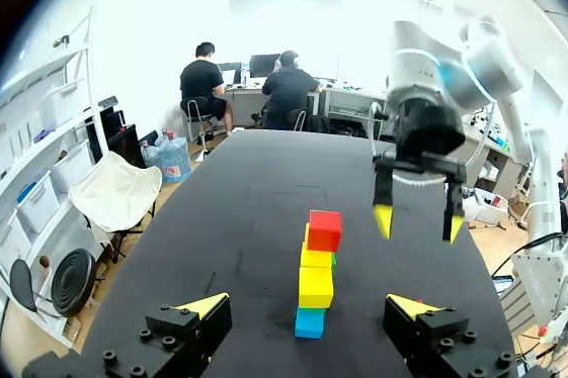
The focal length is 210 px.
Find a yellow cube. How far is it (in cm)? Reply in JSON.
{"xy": [315, 280], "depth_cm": 18.9}
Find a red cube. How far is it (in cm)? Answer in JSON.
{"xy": [324, 234], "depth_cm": 20.0}
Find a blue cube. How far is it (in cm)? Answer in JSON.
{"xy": [309, 325], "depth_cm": 21.0}
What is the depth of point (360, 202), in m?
0.434
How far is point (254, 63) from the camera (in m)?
2.203
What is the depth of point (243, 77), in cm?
221.6
